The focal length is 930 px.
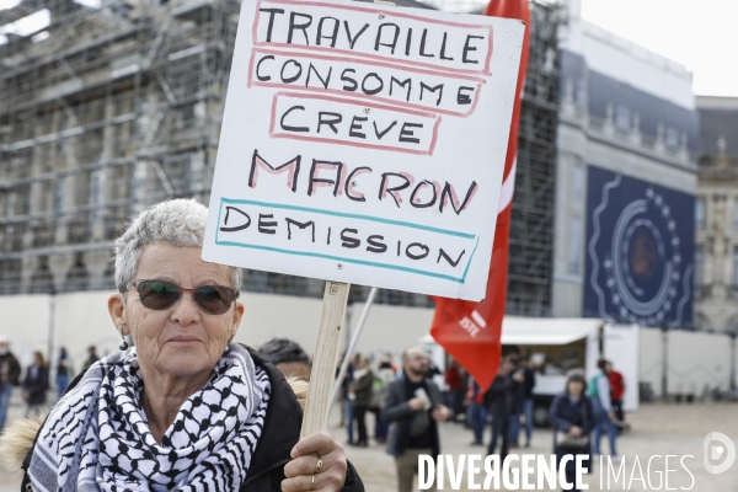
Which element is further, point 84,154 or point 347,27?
point 84,154

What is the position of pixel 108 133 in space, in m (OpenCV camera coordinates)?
(-7.50, -3.24, 26.84)

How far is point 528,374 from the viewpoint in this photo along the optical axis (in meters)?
13.5

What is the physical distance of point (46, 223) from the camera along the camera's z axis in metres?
28.8

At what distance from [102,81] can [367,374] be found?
55.5 ft

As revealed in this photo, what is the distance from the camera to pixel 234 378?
1.91 meters

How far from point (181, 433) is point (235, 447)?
0.37 ft

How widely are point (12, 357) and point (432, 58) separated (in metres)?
11.2

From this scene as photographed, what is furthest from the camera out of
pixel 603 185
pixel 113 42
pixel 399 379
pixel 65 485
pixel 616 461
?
pixel 603 185

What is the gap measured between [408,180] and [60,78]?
2912 cm

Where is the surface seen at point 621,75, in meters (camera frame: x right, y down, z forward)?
(9.14, -6.16, 33.66)

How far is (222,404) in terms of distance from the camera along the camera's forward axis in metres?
1.86

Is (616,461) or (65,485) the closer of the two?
(65,485)

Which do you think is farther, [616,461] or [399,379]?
[616,461]

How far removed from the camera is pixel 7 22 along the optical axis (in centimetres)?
2939

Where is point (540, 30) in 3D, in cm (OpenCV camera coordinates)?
(547, -688, 2967)

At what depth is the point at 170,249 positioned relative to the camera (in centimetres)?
196

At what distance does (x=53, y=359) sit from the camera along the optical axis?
71.3 ft

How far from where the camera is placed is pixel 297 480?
1.73 m

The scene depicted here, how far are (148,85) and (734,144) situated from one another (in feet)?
124

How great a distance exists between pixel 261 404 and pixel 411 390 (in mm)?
4271

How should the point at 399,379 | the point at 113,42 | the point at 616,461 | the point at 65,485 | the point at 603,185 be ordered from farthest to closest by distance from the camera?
the point at 603,185, the point at 113,42, the point at 616,461, the point at 399,379, the point at 65,485

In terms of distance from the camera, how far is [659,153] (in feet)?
117
